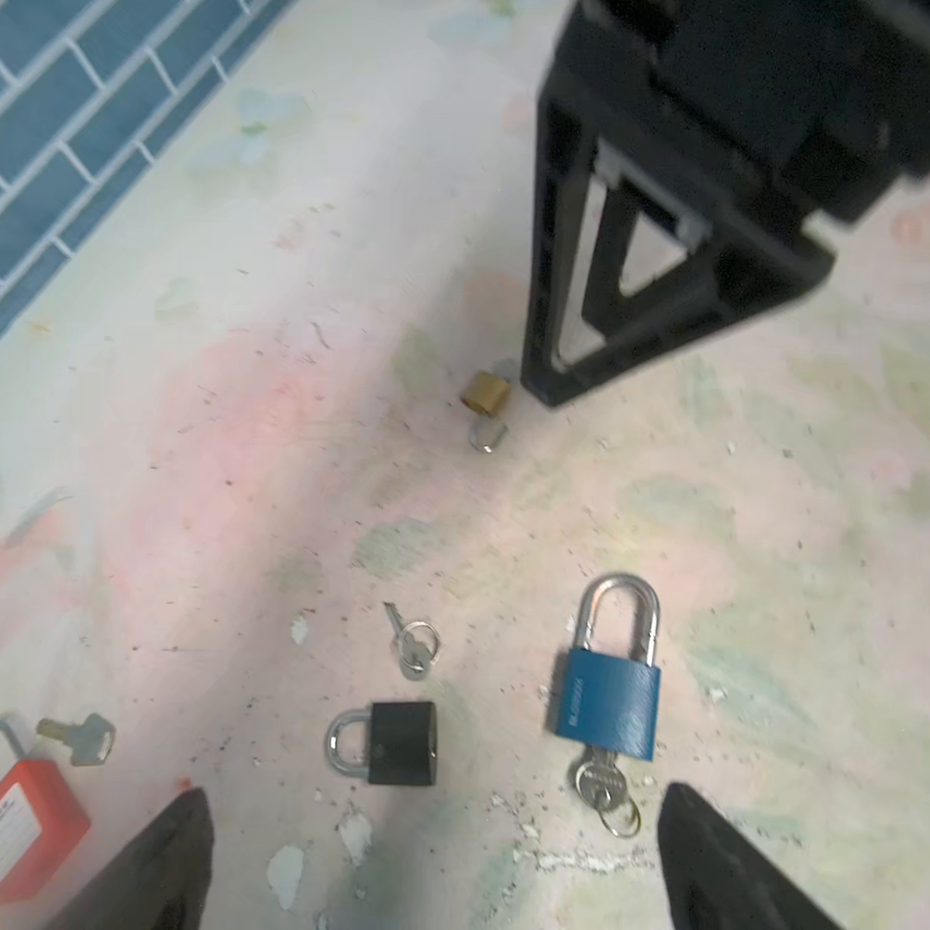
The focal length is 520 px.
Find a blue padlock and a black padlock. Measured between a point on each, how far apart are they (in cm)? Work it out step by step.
Blue padlock: at (608, 699), depth: about 21.2 cm
Black padlock: at (401, 721), depth: about 23.3 cm
Offset across the image: about 8.7 cm
Depth offset = 23.3 - 21.2 = 2.1 cm
Straight-line distance = sqrt(offset across the image^2 + depth offset^2) = sqrt(8.7^2 + 2.1^2) = 8.9 cm
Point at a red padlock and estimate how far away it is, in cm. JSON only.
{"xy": [25, 828], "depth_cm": 24.7}
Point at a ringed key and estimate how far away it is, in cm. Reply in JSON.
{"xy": [86, 738], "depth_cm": 27.9}
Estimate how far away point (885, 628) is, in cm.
21.1
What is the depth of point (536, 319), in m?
0.15
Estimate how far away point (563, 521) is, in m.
0.26
